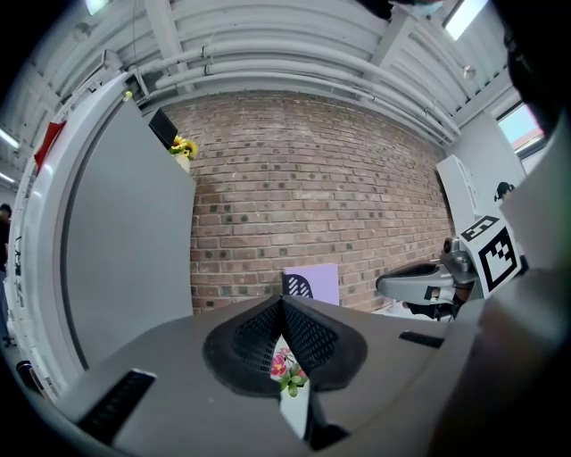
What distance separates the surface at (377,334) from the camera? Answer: approx. 43 mm
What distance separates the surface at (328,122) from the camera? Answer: approx. 893 mm
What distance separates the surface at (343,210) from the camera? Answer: approx. 744 mm
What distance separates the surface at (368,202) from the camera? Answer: approx. 783 mm
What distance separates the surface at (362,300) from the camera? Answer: approx. 656 mm
